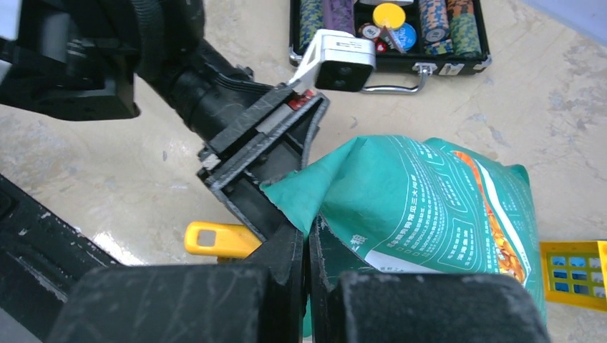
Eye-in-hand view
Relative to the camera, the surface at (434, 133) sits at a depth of 459 millimeters.
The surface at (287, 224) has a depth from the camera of 120 millimeters.
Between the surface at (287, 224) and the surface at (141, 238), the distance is 353 millimeters.
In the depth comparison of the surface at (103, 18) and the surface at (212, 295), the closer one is the surface at (212, 295).
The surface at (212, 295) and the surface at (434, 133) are 476 millimeters apart.
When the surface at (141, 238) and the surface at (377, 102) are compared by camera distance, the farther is the surface at (377, 102).
